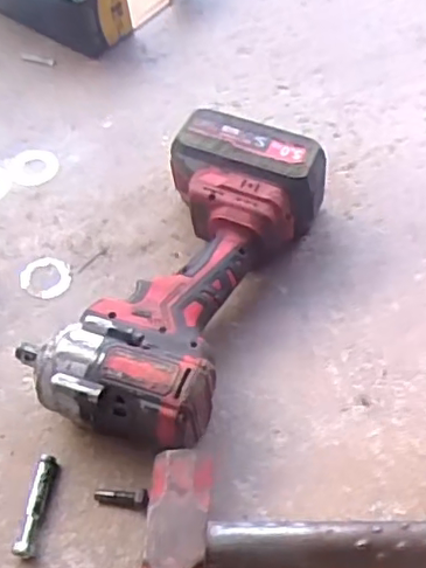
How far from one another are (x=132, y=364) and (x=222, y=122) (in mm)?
217

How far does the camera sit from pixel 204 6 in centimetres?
76.8

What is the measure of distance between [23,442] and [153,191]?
245mm

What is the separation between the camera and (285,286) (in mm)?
546

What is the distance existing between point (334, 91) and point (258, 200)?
0.762 feet

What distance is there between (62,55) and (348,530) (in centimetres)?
55.6

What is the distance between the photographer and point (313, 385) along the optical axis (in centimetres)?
49.7

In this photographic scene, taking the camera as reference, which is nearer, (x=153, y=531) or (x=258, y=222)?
(x=153, y=531)

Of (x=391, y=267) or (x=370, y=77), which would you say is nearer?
(x=391, y=267)

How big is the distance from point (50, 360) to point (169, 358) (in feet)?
0.255

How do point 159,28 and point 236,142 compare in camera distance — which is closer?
point 236,142

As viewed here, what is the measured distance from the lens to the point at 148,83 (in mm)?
701

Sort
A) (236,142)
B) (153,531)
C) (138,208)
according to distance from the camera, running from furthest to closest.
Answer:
(138,208) → (236,142) → (153,531)

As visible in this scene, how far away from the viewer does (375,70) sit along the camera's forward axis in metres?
0.698

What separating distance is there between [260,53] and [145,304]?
350 mm

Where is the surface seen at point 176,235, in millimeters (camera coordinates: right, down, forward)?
(-30, -41, 585)

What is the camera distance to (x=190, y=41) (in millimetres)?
739

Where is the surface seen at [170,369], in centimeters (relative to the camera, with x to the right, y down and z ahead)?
(-2.7, 5.5, 43.6)

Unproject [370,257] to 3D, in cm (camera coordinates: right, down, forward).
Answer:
(13.2, -2.2, 55.8)

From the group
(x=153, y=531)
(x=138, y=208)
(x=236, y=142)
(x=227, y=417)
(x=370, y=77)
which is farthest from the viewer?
(x=370, y=77)

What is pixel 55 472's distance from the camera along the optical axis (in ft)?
1.548

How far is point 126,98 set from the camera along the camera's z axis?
0.683 meters

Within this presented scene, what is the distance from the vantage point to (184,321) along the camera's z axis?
478 mm
